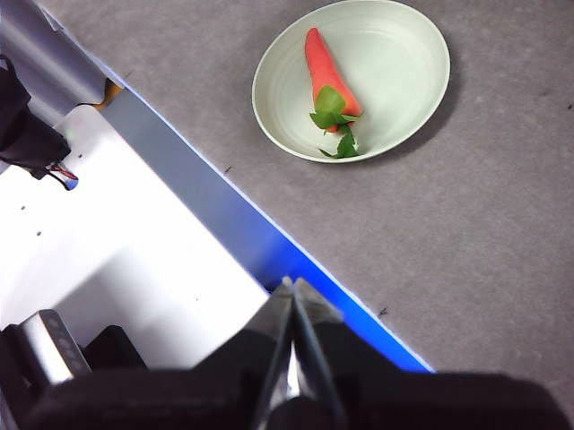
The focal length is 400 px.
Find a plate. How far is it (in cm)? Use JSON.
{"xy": [389, 53], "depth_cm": 43.2}
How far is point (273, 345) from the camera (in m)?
0.090
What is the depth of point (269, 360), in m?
0.084
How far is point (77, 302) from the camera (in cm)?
42.0
